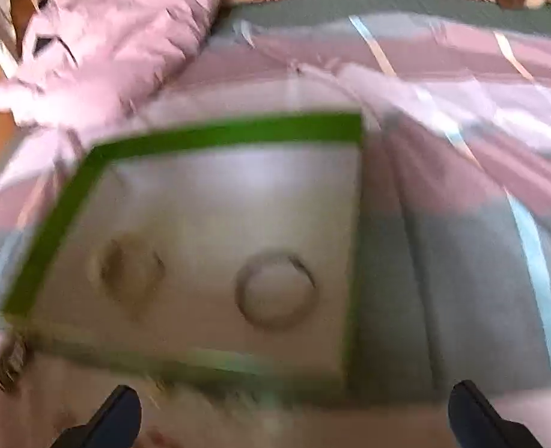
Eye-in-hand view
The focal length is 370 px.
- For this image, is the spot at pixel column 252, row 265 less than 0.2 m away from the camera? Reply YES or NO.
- NO
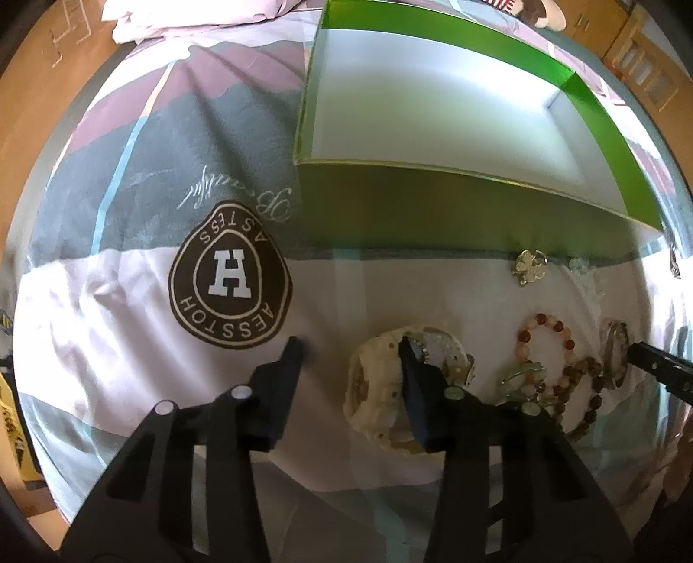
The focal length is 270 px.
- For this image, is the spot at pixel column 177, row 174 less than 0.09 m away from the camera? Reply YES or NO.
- NO
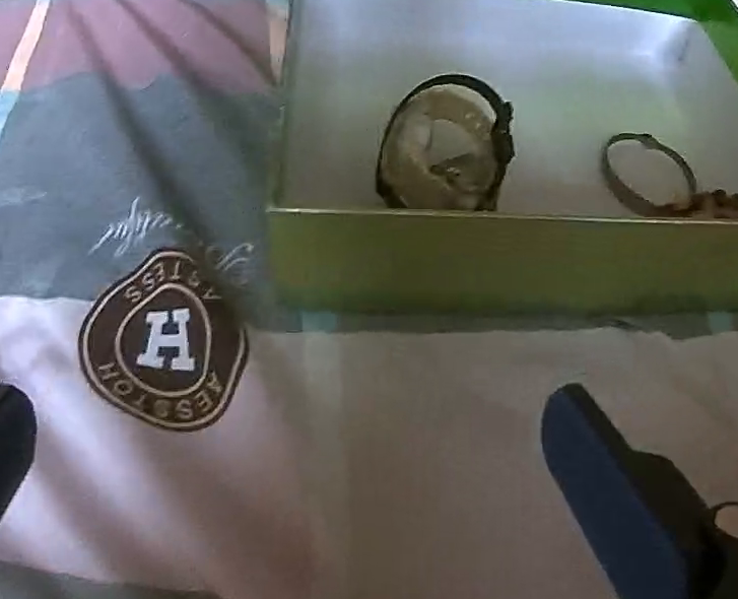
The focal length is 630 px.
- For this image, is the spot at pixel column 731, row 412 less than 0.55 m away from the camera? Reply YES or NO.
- YES
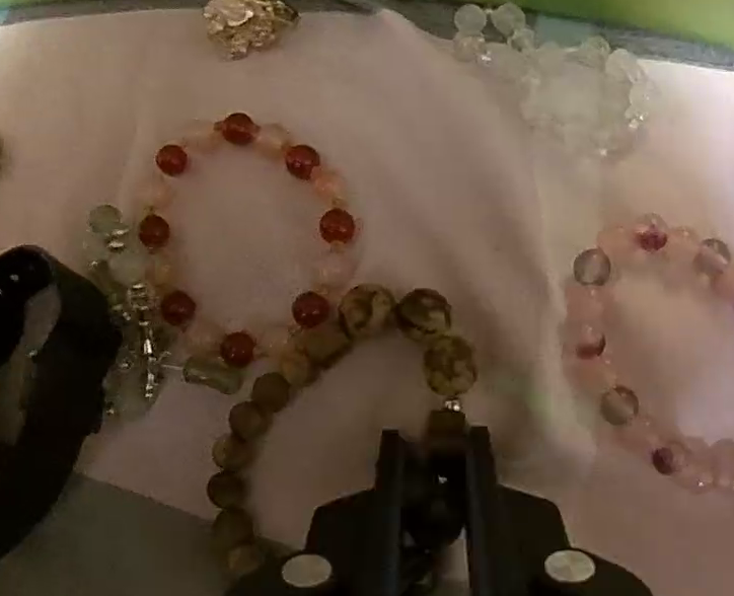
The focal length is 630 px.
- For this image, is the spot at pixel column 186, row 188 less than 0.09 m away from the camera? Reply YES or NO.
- NO
